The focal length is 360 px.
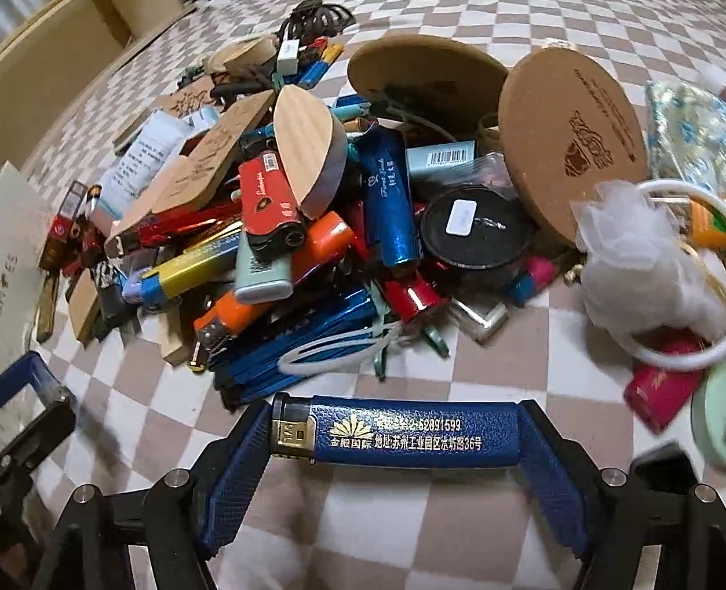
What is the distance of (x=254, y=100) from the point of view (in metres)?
0.263

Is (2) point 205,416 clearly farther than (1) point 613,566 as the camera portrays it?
Yes

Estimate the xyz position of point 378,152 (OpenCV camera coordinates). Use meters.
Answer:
(0.007, -0.070, 0.167)

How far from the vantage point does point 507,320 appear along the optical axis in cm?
14.3

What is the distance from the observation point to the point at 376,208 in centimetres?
15.0

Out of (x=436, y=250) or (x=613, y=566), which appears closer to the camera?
(x=613, y=566)

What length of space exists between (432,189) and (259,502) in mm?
159

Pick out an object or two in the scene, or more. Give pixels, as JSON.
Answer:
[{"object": "mesh puff", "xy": [686, 272]}, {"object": "foil packet", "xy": [704, 144]}]

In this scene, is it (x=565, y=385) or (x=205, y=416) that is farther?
(x=205, y=416)

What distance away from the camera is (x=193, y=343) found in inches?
7.04

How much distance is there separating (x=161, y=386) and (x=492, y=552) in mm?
184

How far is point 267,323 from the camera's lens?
0.504 feet

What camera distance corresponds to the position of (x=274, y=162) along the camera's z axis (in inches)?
6.30

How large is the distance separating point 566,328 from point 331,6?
0.440 meters

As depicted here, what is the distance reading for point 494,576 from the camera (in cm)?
9.3

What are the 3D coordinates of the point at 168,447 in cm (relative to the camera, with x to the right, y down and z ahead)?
(-10.3, 7.7, 15.5)

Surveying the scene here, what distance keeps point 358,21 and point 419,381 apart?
434 millimetres

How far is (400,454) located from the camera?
0.102 metres
